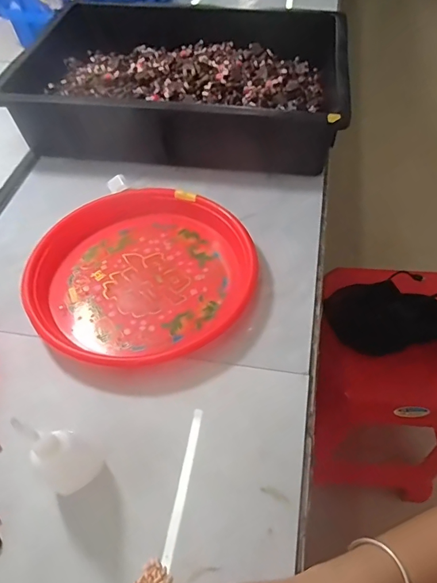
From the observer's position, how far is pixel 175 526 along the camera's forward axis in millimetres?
310

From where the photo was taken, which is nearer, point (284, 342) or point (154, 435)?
point (154, 435)

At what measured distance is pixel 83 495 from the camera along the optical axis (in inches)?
12.96

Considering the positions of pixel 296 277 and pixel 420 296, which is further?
pixel 420 296

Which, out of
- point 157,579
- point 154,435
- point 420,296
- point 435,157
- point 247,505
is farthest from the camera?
point 435,157

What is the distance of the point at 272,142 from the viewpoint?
1.673 ft

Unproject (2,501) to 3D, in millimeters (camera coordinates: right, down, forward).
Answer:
(-173, 168, 327)

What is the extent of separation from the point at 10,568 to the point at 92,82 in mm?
598

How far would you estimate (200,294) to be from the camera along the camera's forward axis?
0.45 m

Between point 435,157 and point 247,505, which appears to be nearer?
point 247,505

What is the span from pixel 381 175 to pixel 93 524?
1.93m

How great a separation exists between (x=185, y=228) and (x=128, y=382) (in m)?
0.20

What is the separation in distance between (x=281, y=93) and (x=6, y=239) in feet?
1.39

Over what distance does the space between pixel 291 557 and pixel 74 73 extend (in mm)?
700

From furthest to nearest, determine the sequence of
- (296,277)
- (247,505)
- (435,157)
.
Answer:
1. (435,157)
2. (296,277)
3. (247,505)

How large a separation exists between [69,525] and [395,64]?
230.9 cm

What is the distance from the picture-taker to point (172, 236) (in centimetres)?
50.2

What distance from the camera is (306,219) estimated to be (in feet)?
1.70

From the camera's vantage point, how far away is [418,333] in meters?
0.72

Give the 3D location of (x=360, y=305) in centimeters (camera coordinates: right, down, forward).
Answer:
(26.2, 2.7, 74.4)

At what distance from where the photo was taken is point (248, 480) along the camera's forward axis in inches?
12.83

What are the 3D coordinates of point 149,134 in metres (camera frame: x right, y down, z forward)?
(-0.088, -0.203, 0.560)

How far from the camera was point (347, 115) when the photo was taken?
19.25 inches
